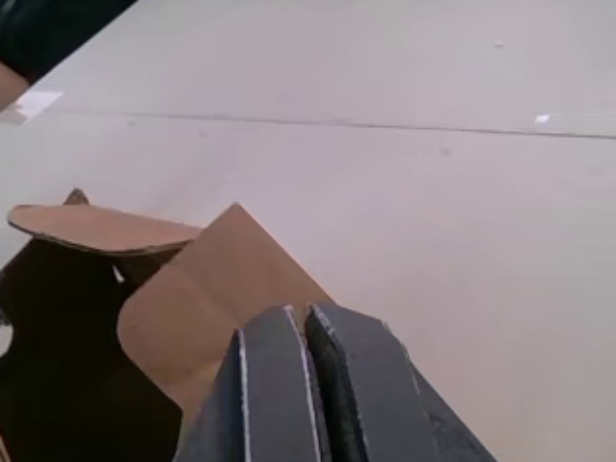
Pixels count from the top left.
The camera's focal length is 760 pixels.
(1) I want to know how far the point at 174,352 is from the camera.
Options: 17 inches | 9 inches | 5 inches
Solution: 5 inches
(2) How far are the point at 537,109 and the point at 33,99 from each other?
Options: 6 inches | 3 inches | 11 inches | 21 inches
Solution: 21 inches
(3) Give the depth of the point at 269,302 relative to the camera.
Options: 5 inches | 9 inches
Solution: 5 inches
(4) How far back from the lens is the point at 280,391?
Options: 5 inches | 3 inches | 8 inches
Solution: 3 inches
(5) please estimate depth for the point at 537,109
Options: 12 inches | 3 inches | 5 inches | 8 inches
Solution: 12 inches
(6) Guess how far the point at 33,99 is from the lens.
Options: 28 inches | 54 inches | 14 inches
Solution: 28 inches
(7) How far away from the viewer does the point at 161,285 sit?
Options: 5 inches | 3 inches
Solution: 5 inches
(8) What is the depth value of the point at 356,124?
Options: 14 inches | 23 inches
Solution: 14 inches
